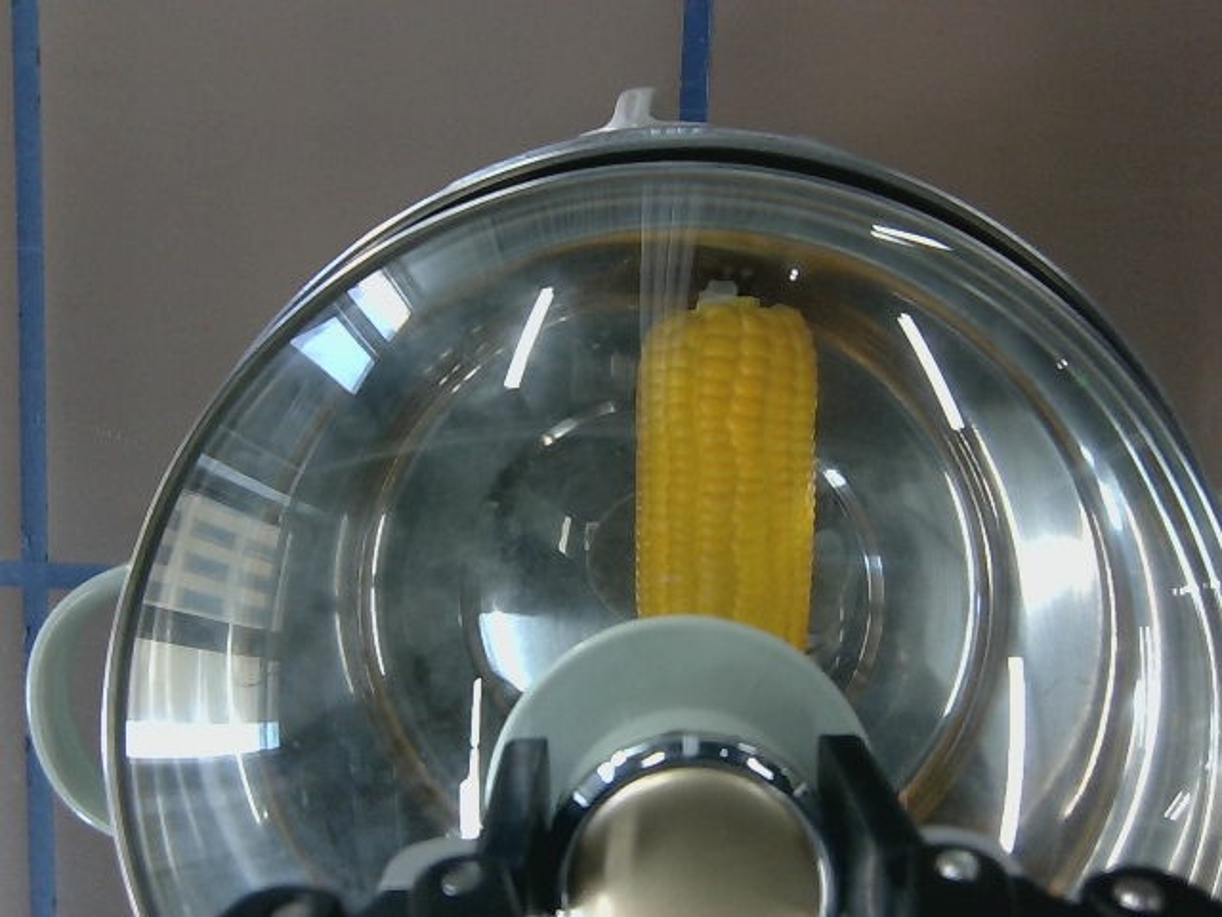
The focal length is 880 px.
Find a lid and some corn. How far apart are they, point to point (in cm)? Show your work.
Lid: at (392, 520), depth ≈ 24.5 cm
Corn: at (728, 367), depth ≈ 22.3 cm
Offset across the image ≈ 9.9 cm
Depth offset = 24.5 - 22.3 = 2.2 cm
Distance = sqrt(offset across the image^2 + depth offset^2) = sqrt(9.9^2 + 2.2^2) = 10.1 cm
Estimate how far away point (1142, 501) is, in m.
0.186
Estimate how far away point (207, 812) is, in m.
0.200
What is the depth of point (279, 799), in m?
0.216
